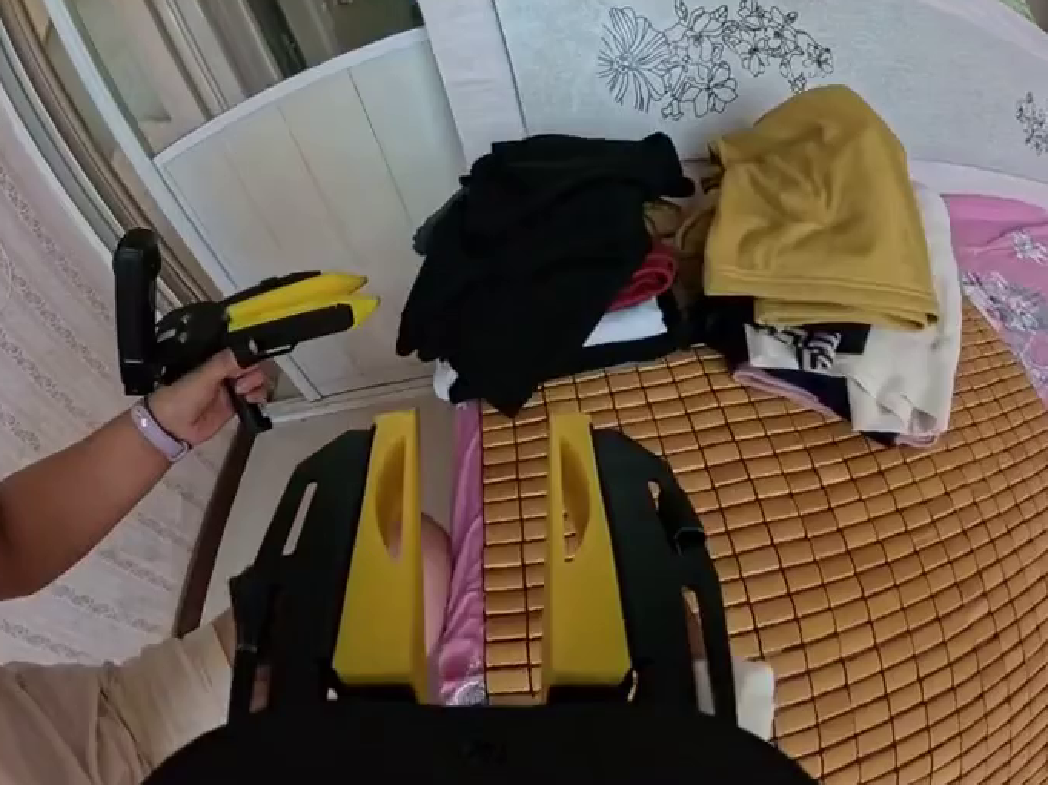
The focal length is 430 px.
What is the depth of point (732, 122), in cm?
52.4
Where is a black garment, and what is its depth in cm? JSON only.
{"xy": [541, 237], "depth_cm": 38.8}
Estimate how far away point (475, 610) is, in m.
0.393
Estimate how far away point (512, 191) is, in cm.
36.0
